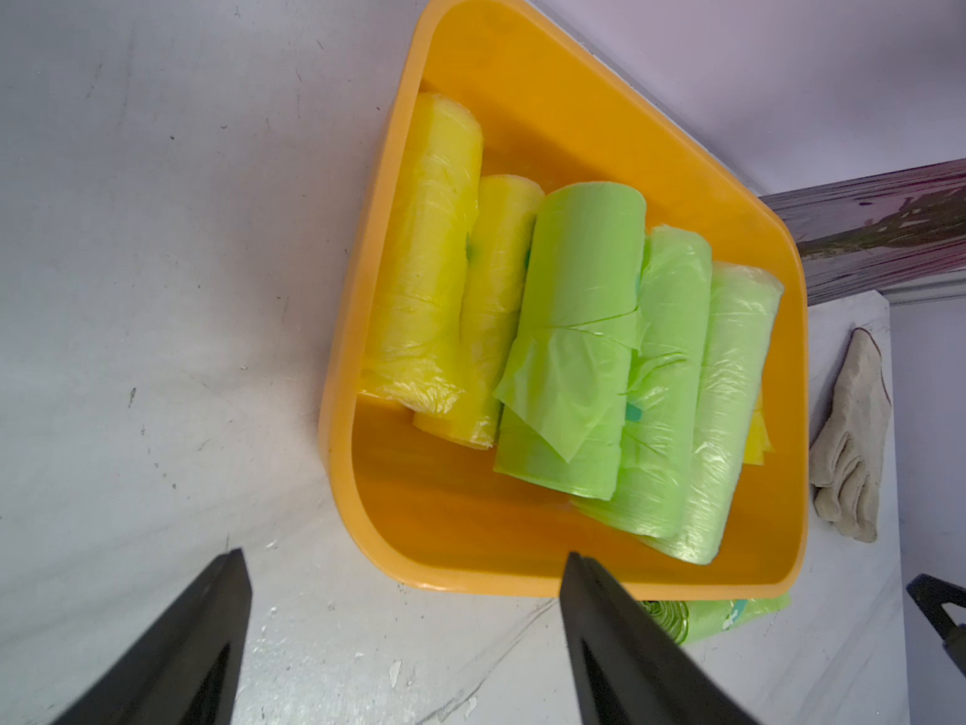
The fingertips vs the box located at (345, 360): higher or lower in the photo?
In the photo, the fingertips appear lower than the box located at (345, 360).
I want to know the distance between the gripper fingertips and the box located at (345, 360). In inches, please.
Around 2.8 inches to the box located at (345, 360).
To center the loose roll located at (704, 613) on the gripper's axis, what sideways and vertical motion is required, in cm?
Shift 17.3 centimeters to the right and 17.0 centimeters down.
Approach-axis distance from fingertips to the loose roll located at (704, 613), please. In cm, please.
10.0 centimeters in the pointing direction.
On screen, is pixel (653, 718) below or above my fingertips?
Pixel (653, 718) appears below the fingertips in the shot.
